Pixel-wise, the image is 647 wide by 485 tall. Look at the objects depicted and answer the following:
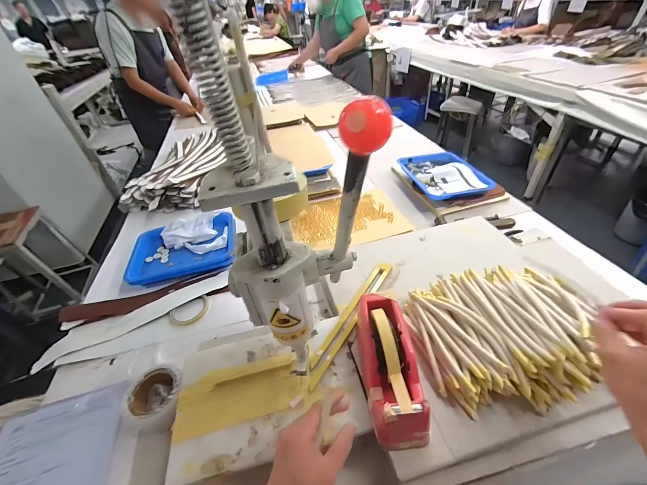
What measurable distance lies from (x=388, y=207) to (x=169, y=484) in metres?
0.791

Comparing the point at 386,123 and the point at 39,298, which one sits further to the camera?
the point at 39,298

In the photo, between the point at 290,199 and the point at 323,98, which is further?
the point at 323,98

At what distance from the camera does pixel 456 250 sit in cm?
65.2

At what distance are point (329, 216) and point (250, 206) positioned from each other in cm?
65.8

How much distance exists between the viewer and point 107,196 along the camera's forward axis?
1924 millimetres

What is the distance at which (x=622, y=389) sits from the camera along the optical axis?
28.7 cm

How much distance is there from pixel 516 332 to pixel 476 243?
0.899ft

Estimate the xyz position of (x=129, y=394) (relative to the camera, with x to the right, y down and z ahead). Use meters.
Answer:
(-0.333, 0.260, 0.491)

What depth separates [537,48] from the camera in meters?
2.091

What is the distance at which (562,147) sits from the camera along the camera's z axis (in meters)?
1.649

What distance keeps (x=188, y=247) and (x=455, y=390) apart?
705 millimetres

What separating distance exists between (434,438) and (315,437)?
0.174 metres

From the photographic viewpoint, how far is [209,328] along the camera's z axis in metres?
0.629

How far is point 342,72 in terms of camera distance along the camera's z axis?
2050 mm

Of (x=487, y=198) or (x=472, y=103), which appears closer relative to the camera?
(x=487, y=198)

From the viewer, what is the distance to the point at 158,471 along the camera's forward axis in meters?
0.427

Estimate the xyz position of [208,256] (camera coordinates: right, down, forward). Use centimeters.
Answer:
(-30.1, 3.6, 74.8)

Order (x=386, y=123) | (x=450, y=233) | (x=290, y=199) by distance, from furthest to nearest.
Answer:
(x=450, y=233) > (x=290, y=199) > (x=386, y=123)

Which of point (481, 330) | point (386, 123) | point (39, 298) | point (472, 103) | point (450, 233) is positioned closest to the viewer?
point (386, 123)

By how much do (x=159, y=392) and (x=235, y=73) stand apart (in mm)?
532

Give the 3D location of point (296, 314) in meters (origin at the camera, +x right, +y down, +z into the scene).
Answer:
(-0.033, 0.086, 0.339)

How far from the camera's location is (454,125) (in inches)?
96.44
